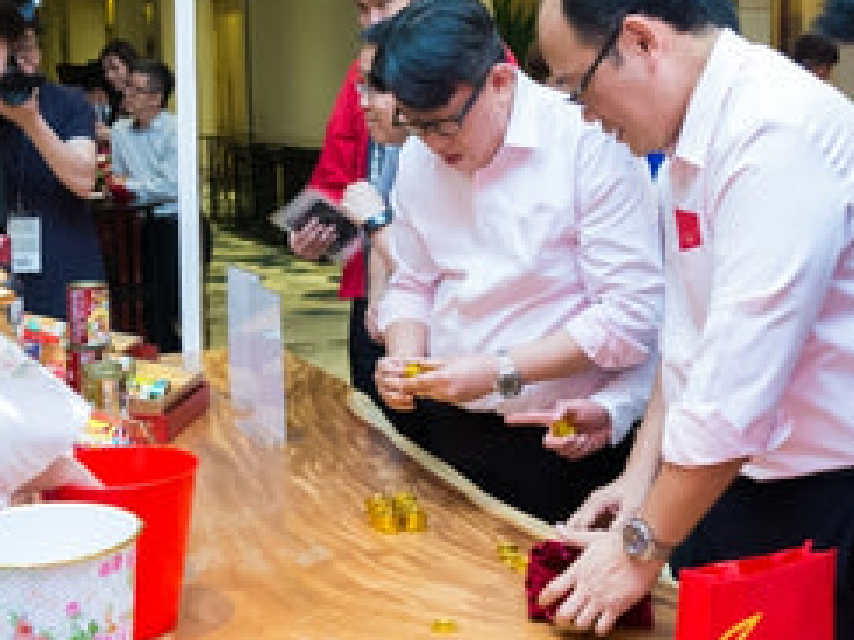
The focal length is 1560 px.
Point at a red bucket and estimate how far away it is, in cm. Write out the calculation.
Pixel: (159, 515)
Opposite edges: (131, 449), (169, 627)
Span in the image = √((169 - 131)² + (627 - 449)²) = 182 px
Physical span ≈ 19.2 cm
Depth = focal length · physical span / span in the image = 1560 · 19.2 / 182 = 164.6 cm
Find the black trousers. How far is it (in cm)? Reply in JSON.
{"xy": [848, 529], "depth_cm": 210.2}
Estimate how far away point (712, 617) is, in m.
1.32
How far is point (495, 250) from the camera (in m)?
2.68
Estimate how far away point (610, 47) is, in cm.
202.4
